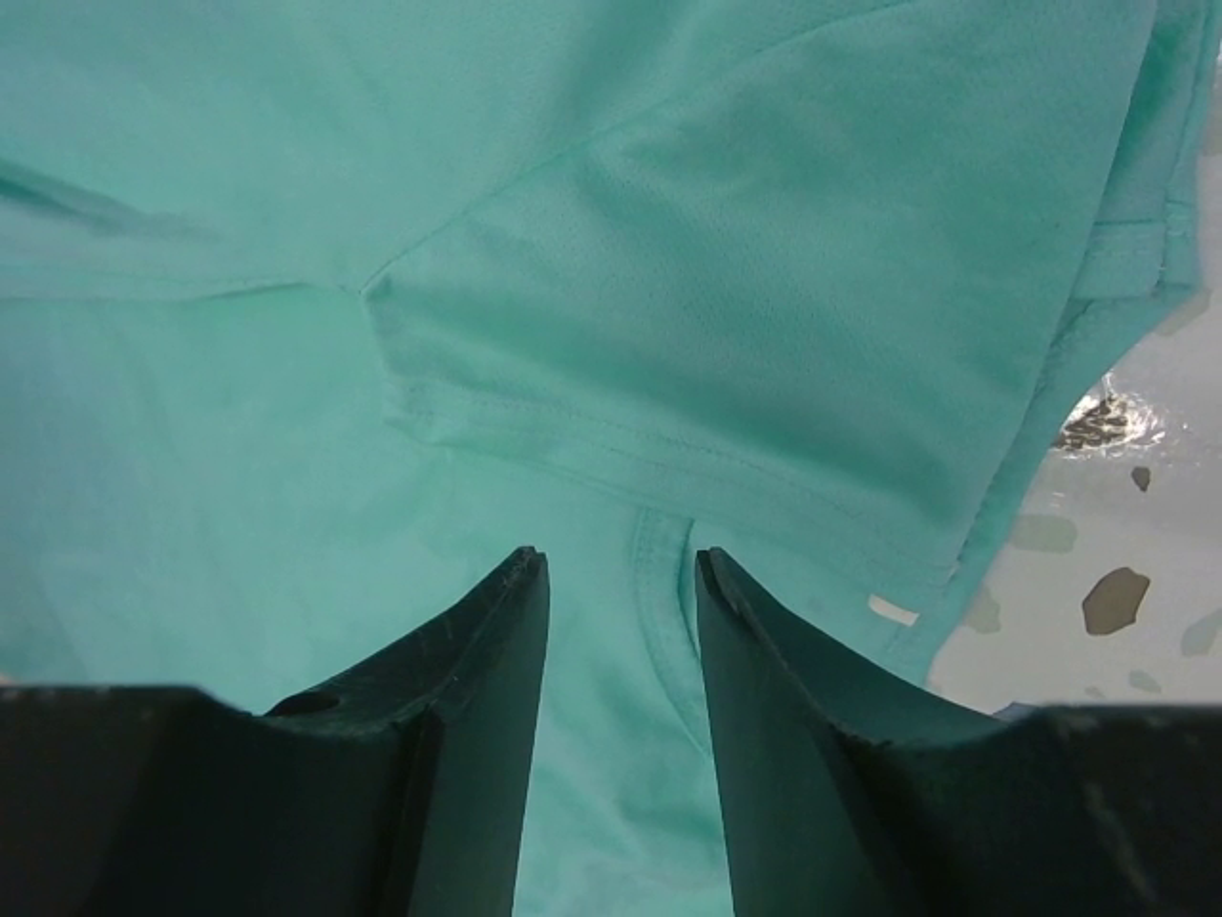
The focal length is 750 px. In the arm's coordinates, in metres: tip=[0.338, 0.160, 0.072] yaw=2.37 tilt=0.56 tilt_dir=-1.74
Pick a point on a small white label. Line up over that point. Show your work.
Small white label: pixel (892, 608)
Going straight down, the gripper lands at: (700, 447)
Gap right in the image ≈ 0.055 m
Gap up in the image ≈ -0.042 m
Image right, in the arm's axes = (cos(yaw), sin(yaw)) = (cos(2.37), sin(2.37)) = (-0.717, 0.697)
Image up, in the arm's axes = (-sin(yaw), cos(yaw)) = (-0.697, -0.717)
Move = gap right × image right + gap up × image up = 0.055 × (-0.717, 0.697) + (-0.042) × (-0.697, -0.717) = (-0.010, 0.068) m
New position = tip + move = (0.338, 0.160) + (-0.010, 0.068) = (0.328, 0.228) m
Distance to move = √((-0.010)² + 0.068²) = 0.069 m
Already lined up (within 0.02 m)? 0.069 ≥ 0.02, so no
